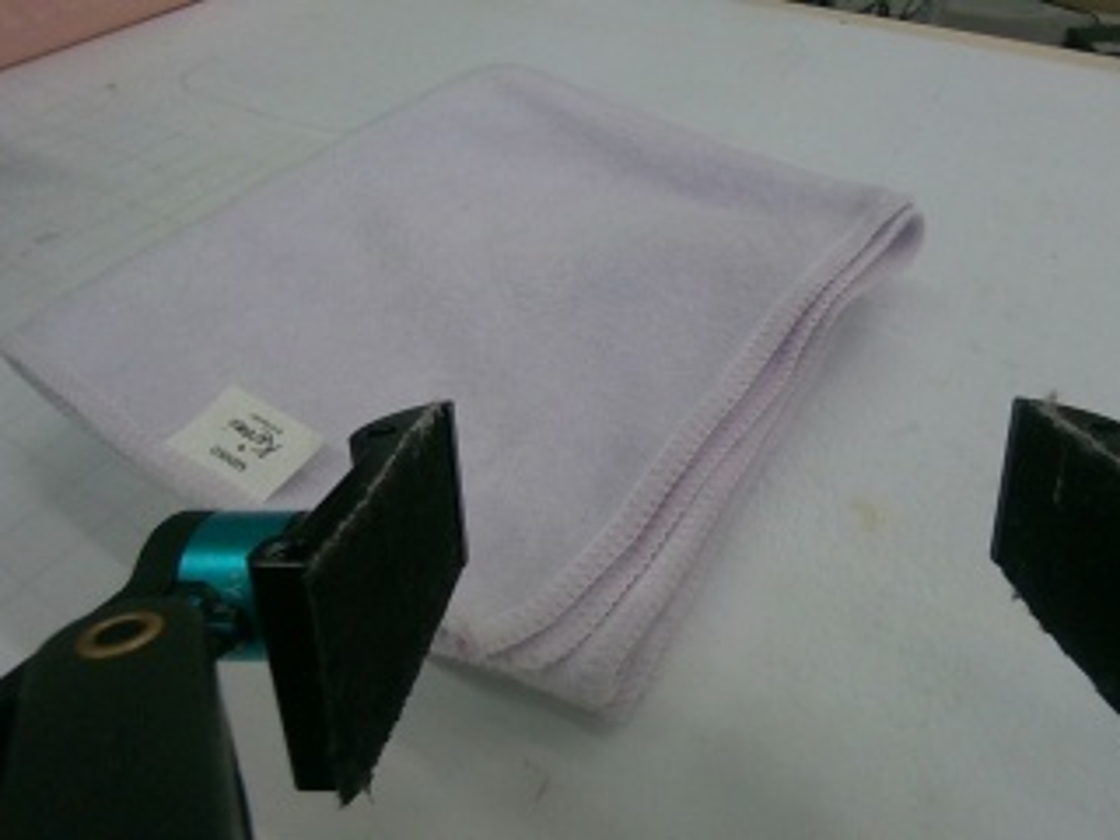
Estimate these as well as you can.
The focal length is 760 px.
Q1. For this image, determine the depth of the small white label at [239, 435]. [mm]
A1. 161mm

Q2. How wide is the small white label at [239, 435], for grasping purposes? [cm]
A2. 1.8cm

